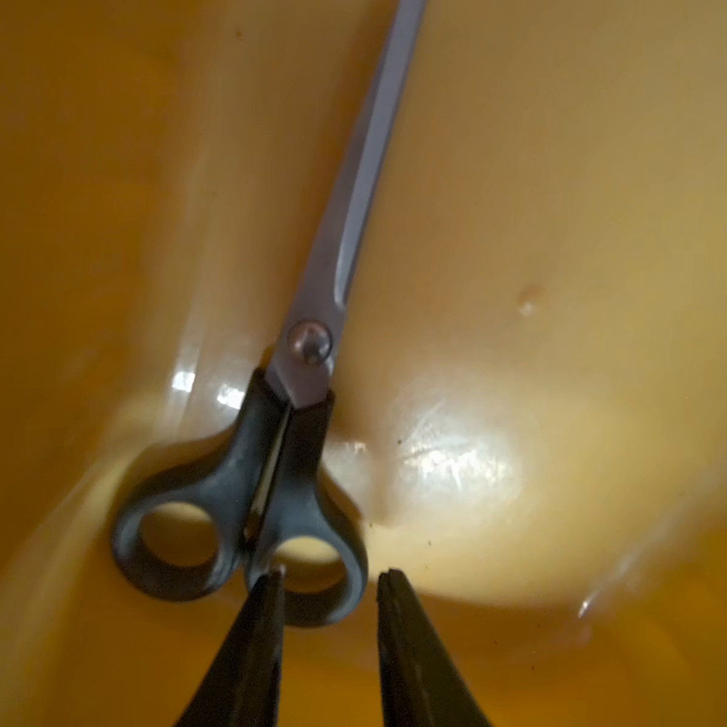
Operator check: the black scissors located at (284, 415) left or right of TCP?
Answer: left
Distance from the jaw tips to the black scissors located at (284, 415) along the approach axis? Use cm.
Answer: 1.0
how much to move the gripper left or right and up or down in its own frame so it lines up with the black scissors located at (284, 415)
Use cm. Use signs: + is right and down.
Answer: -1.0, -3.9
